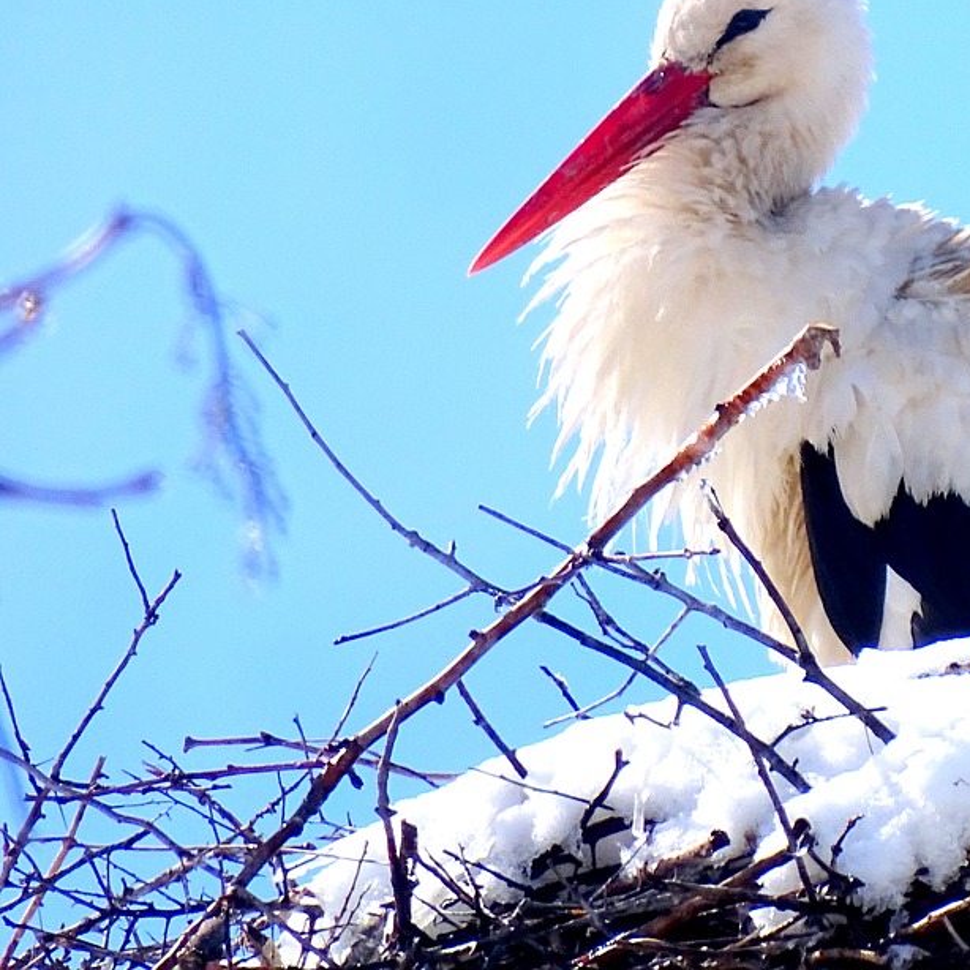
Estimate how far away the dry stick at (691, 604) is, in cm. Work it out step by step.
Edges: (560, 571), (892, 739)
Real size ≈ 18.3 cm
Apparent size = √((892 - 560)² + (739 - 571)²) = 372 px
Focal length ≈ 32650 px
Depth = focal length · real size / apparent size = 32650 · 18.3 / 372 = 1606.2 cm
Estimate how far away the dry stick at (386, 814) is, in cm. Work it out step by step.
Edges: (389, 728), (412, 946)
Real size ≈ 10.8 cm
Apparent size = √((412 - 389)² + (946 - 728)²) = 219 px
Depth = focal length · real size / apparent size = 32650 · 10.8 / 219 = 1610.1 cm
